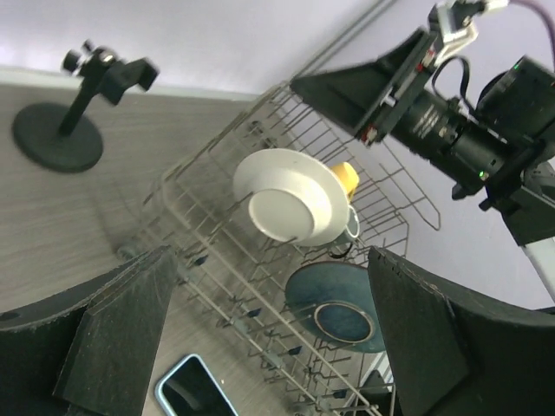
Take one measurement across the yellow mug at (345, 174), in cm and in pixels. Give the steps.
True span ≈ 7.2 cm
Edges: (339, 164), (355, 190)
Span in pixels = √((355 − 339)² + (190 − 164)²) = 31 px
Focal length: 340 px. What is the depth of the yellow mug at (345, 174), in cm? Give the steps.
Distance = focal length × true span ÷ span in pixels = 340 × 7.2 ÷ 31 = 79.0 cm
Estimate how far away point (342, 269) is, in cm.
49.2
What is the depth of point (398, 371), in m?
0.11
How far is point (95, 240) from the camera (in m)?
0.46
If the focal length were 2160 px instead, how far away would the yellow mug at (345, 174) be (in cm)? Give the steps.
Distance = focal length × true span ÷ span in pixels = 2160 × 7.2 ÷ 31 = 501.7 cm
